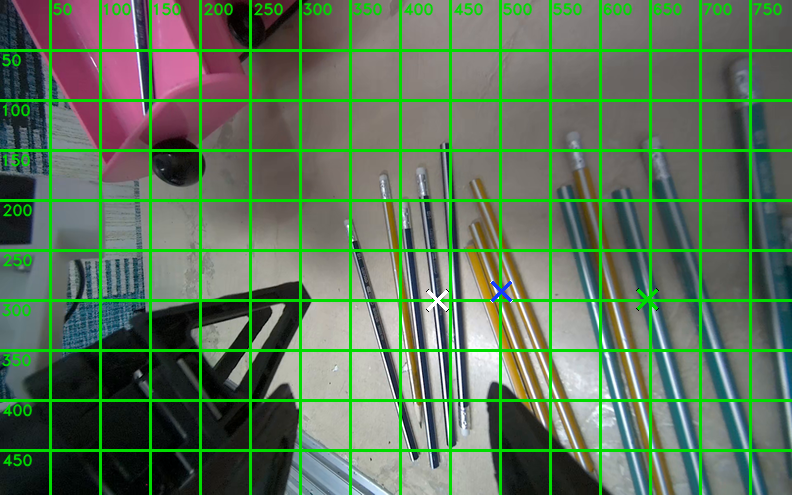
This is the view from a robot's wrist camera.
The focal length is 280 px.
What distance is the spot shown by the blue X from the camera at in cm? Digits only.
17.6
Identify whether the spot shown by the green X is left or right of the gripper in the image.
right
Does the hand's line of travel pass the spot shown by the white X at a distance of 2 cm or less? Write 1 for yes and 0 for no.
0
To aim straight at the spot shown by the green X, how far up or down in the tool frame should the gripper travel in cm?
up 0.4
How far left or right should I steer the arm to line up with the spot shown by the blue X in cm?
right 6.9
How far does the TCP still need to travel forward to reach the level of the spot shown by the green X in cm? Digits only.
5.0
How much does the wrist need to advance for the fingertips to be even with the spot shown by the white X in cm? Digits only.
10.0
